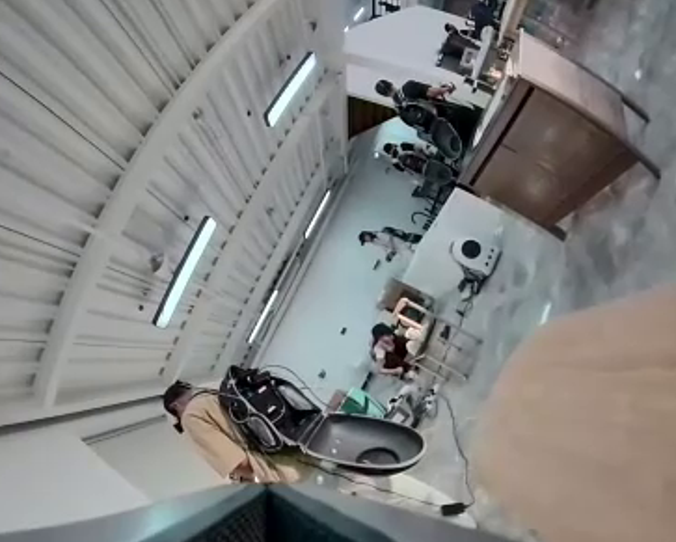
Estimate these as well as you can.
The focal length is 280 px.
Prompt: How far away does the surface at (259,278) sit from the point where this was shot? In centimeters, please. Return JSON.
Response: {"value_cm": 464}

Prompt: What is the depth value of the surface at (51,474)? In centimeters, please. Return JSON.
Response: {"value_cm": 85}

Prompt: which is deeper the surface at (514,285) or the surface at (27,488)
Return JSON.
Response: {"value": "surface at (514,285)"}

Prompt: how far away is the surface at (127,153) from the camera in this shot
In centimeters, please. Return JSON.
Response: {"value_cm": 165}

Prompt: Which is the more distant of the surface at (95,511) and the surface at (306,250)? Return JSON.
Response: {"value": "surface at (306,250)"}

